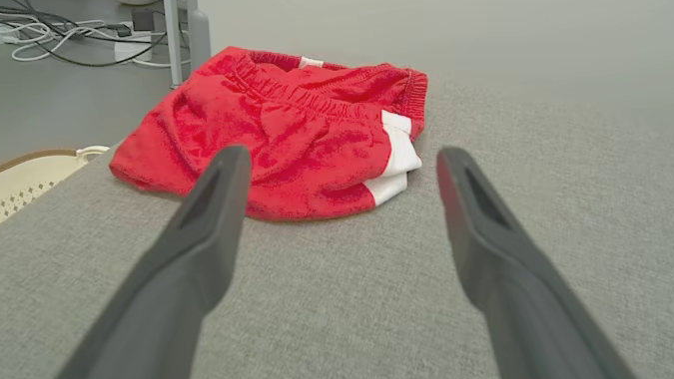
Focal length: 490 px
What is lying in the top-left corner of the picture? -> It is a tangle of black and white cables.
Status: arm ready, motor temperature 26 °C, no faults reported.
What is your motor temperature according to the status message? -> The motor temperature is 26 °C.
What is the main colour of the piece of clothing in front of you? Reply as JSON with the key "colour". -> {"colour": "red"}
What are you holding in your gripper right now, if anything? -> Nothing, the gripper is empty
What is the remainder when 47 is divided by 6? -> The remainder is 5
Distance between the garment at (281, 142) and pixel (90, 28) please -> about 56.0 inches
